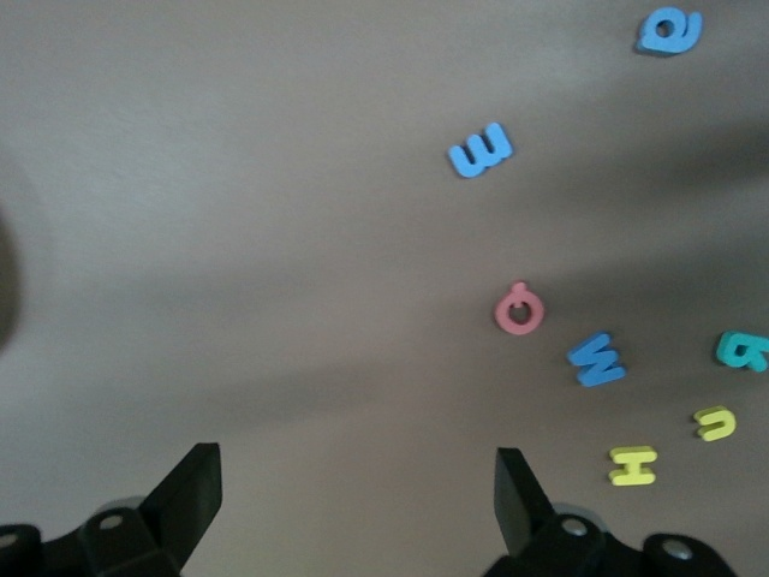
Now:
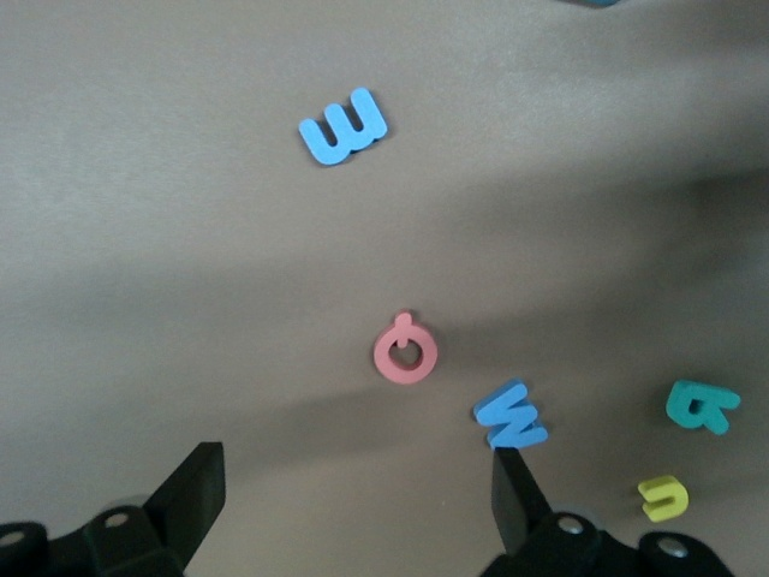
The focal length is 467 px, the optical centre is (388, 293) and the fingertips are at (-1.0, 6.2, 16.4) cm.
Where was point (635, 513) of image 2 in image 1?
[692, 436]
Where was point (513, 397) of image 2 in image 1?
[598, 344]
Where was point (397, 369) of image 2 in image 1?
[513, 324]
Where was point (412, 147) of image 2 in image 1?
[530, 162]
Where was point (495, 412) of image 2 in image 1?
[584, 356]
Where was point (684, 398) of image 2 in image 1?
[731, 344]
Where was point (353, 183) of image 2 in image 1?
[486, 190]
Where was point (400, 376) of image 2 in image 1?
[515, 329]
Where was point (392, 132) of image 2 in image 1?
[515, 153]
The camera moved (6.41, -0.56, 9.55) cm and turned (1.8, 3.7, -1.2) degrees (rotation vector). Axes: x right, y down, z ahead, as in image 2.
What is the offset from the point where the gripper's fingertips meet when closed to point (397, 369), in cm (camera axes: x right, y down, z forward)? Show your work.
Match in image 1: (513, 324)
Lens distortion: small
Without the rotation = (513, 324) rotated by (-1.8, -3.7, 1.2) degrees = (481, 340)
Shift in x = 481 - 397 = 84 px
Pixels from centre = 481 - 388 = 93 px
Depth = (focal length * move right - pixels from centre * move ahead) / shift = (467 * 6.41 - 93 * 9.55) / 84 = (2993.47 - 888.15) / 84 = 2105.32 / 84 = 25.1 cm
Right of the camera = (x - centre x) * depth / focal length = (397 - 388) * 25.1 / 467 = 0.5 cm
Down from the camera = (y - centre y) * depth / focal length = (369 - 293) * 25.1 / 467 = 4.1 cm
From the fingertips = (right, down, depth) - fingertips = (0.5, 4.1, 25.1) - (-1.0, 6.2, 16.4) = (1.5, -2.1, 8.7) cm
Between the fingers? no
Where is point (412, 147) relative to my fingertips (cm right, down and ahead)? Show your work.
Match in image 1: (530, 162)
Lens distortion: small
Without the rotation = (530, 162) rotated by (-1.8, -3.7, 1.2) degrees = (499, 182)
Shift in x = 499 - 412 = 87 px
Pixels from centre = 499 - 388 = 111 px
Depth = (focal length * move right - pixels from centre * move ahead) / shift = (467 * 6.41 - 111 * 9.55) / 87 = (2993.47 - 1060.05) / 87 = 1933.42 / 87 = 22.2 cm
Right of the camera = (x - centre x) * depth / focal length = (412 - 388) * 22.2 / 467 = 1.1 cm
Down from the camera = (y - centre y) * depth / focal length = (147 - 293) * 22.2 / 467 = -6.9 cm
From the fingertips = (right, down, depth) - fingertips = (1.1, -6.9, 22.2) - (-1.0, 6.2, 16.4) = (2.1, -13.1, 5.8) cm
Between the fingers? no
